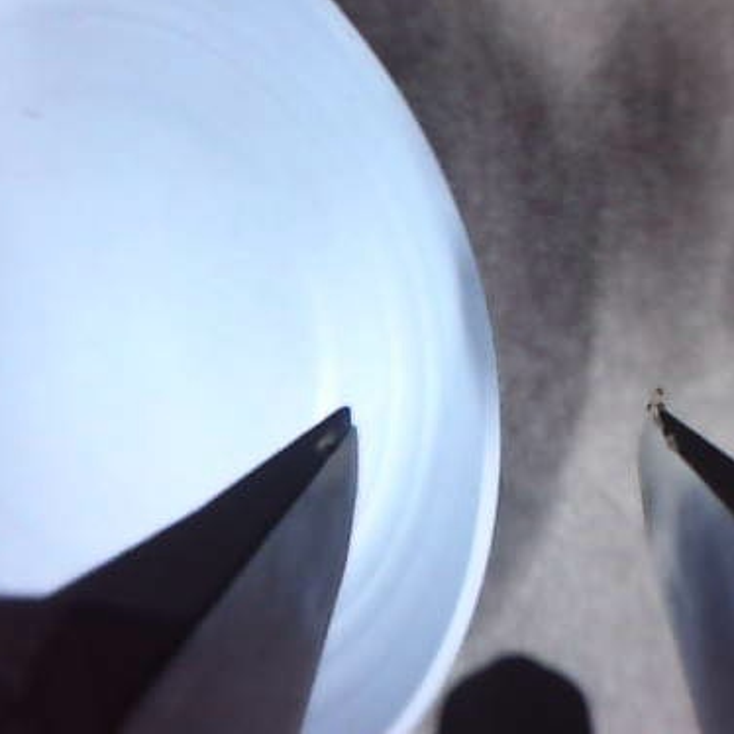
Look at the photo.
Input: how much further forward from the jaw tips to the plate at column 163, row 234
Tell me briefly.
Output: About 2.9 inches.
Input: Before grasping the plate at column 163, row 234, what lateral and vertical alignment move is needed? Answer in a sentence.
Output: Translate 2.8 inches left and 0.4 inches up.
